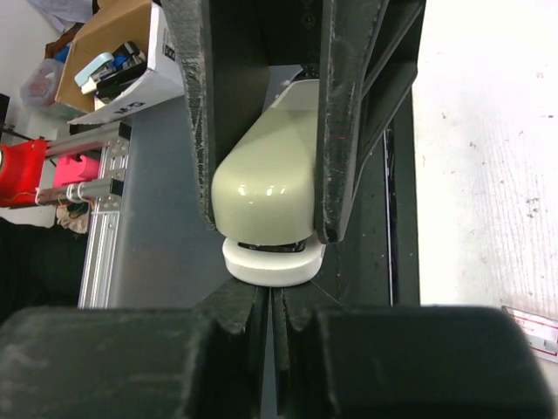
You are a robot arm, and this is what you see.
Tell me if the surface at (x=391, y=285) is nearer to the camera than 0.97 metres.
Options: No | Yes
Yes
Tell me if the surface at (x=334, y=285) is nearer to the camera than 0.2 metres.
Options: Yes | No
No
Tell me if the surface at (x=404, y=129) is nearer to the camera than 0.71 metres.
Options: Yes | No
Yes
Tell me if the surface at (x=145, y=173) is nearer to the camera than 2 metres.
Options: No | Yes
Yes
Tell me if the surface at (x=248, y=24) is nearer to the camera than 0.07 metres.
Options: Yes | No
No
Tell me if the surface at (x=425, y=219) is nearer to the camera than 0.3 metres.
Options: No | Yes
No
